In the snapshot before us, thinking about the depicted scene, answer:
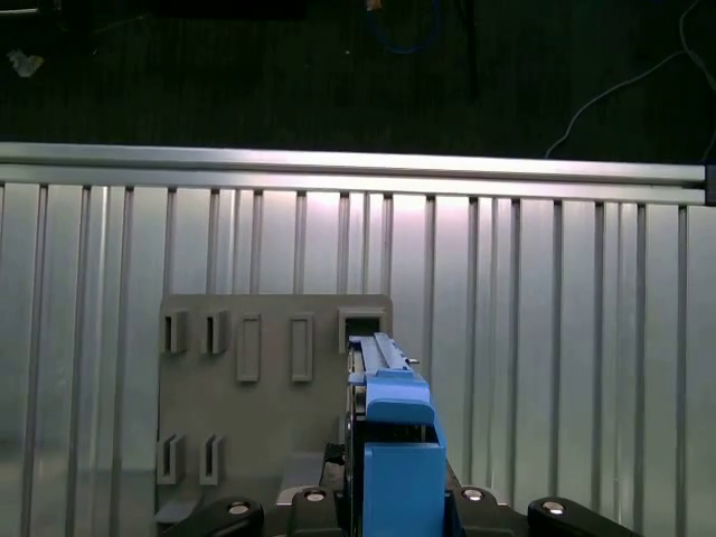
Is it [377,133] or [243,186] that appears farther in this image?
[377,133]

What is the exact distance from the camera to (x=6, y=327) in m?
0.397

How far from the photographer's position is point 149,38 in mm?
1231

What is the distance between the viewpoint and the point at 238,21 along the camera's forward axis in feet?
4.039

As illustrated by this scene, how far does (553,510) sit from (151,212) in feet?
1.300

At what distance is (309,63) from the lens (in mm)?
1223

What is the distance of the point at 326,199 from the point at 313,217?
0.79 inches

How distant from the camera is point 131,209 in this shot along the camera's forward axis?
40.5 cm

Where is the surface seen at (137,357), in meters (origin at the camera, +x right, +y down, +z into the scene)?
(-0.200, 0.075, 0.398)

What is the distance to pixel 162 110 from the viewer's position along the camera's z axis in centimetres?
122.2

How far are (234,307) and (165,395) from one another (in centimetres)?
10.1

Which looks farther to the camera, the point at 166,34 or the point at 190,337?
the point at 166,34

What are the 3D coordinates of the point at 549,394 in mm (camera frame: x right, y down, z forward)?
(175, 110, 404)

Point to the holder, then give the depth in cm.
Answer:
(258,382), 39.0 cm

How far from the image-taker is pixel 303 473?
34.8 cm

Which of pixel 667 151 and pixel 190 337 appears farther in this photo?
pixel 667 151

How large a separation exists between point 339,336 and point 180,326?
136 millimetres

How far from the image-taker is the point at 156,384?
1.303 feet
